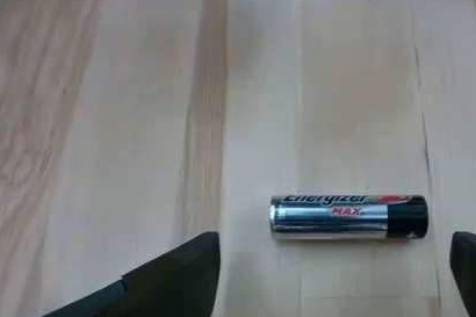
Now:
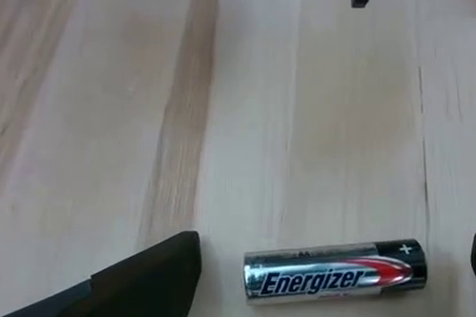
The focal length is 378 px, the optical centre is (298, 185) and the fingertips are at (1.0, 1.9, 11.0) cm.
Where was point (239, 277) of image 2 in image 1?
[266, 219]
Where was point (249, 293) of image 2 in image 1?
[274, 228]
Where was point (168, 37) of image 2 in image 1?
[185, 41]
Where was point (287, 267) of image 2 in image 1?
[306, 209]
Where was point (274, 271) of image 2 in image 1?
[296, 210]
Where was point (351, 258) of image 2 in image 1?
[361, 206]
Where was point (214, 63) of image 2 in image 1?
[228, 60]
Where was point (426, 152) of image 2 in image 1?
[426, 125]
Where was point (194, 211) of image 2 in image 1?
[221, 191]
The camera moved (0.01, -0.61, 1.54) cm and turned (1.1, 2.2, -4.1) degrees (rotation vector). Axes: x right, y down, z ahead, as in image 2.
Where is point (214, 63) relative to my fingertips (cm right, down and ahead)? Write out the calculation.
Match in image 1: (228, 60)
Lens distortion: small
Corrected for the turn = (228, 60) rotated by (-1.1, -2.2, 4.1) degrees = (222, 62)
Shift in x = 222 - 214 = 8 px, too small to triangulate
Depth ≈ 13.8 cm
Right of the camera = (x - centre x) × depth / focal length = (214 - 298) × 13.8 / 378 = -3.1 cm
Down from the camera = (y - centre y) × depth / focal length = (63 - 185) × 13.8 / 378 = -4.5 cm
Offset = (right, down, depth) - fingertips = (-3.1, -4.5, 13.8) - (1.0, 1.9, 11.0) = (-4.1, -6.4, 2.8) cm
Is that point where the fingertips would close? no
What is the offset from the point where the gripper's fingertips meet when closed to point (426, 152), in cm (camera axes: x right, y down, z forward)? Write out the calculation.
Match in image 1: (426, 125)
Lens distortion: small
Corrected for the turn = (426, 125) rotated by (-1.1, -2.2, 4.1) degrees = (413, 142)
Shift in x = 413 - 426 = -13 px
Pixels from centre = 413 - 298 = 115 px
Depth = (focal length × move right - pixels from centre × move ahead) / shift = (378 × 0.01 - 115 × 1.54) / (-13) = (3.78 - 177.1) / (-13) = -173.32 / (-13) = 13.3 cm
Right of the camera = (x - centre x) × depth / focal length = (426 - 298) × 13.3 / 378 = 4.5 cm
Down from the camera = (y - centre y) × depth / focal length = (152 - 185) × 13.3 / 378 = -1.2 cm
Offset = (right, down, depth) - fingertips = (4.5, -1.2, 13.3) - (1.0, 1.9, 11.0) = (3.5, -3.1, 2.3) cm
Is that point where the fingertips would close? no
